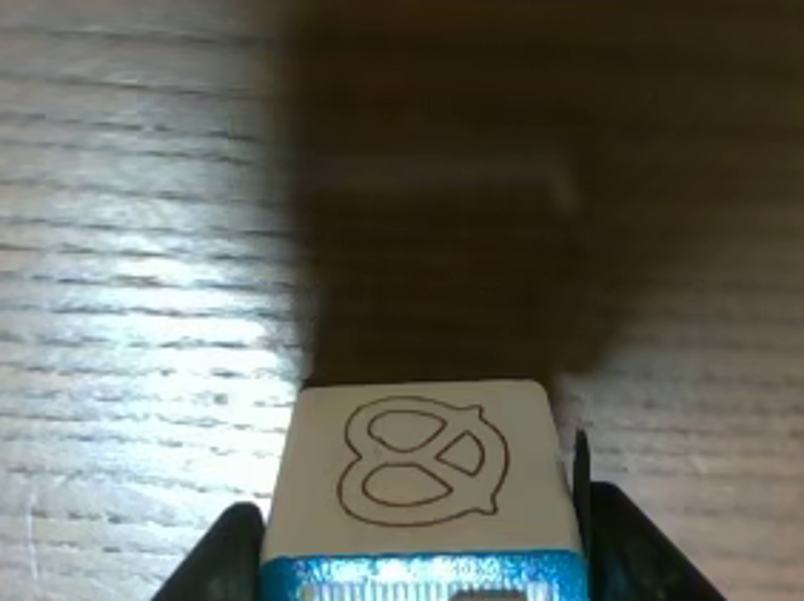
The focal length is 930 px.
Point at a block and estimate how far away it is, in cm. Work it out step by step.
Location: (426, 571)
Edge pixels: (263, 569), (585, 569)
Apparent size = 585 - 263 = 322 px
Real size ≈ 2.8 cm
Depth = focal length · real size / apparent size = 930 · 2.8 / 322 = 8.1 cm
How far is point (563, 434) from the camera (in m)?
0.113
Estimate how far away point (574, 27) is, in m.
0.096
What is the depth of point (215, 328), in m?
0.109
